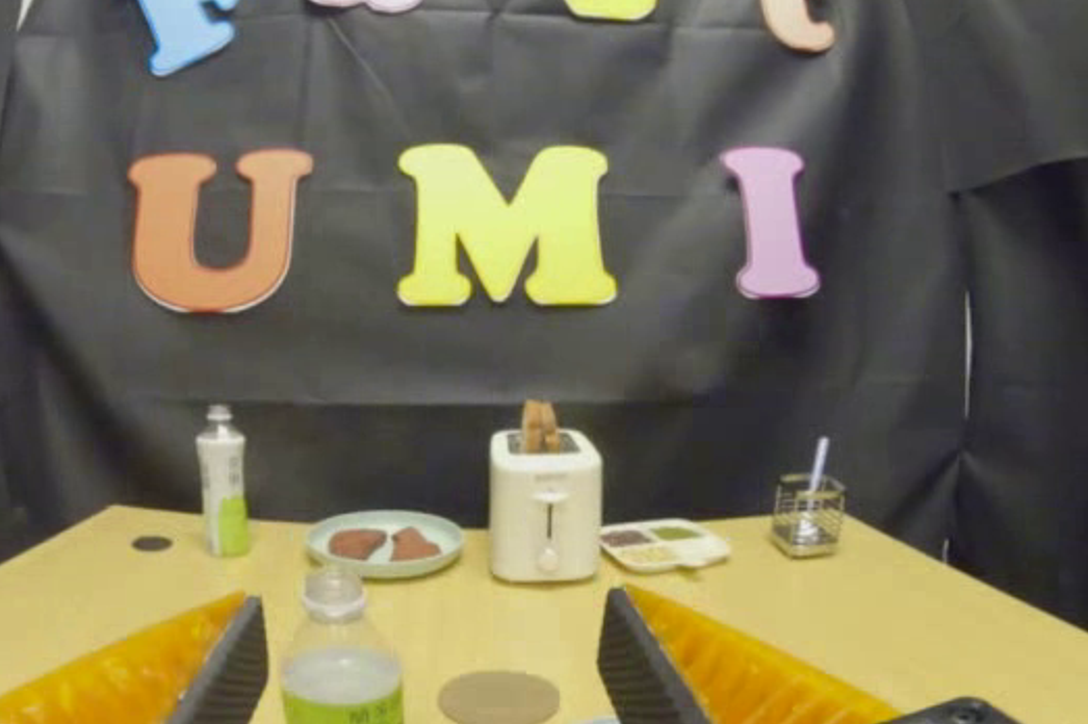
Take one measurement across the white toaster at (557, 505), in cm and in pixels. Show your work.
Actual size ≈ 12.1 cm
Opposite edges: (489, 505), (600, 505)
Size in pixels = 600 - 489 = 111 px
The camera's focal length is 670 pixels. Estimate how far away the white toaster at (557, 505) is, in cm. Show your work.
Depth = focal length · actual size / size in pixels = 670 · 12.1 / 111 = 73.0 cm
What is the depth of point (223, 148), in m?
1.025
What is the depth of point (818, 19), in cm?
105.1
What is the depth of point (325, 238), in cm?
101.7
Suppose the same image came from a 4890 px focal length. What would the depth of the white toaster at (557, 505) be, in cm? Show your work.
Depth = focal length · actual size / size in pixels = 4890 · 12.1 / 111 = 533.1 cm
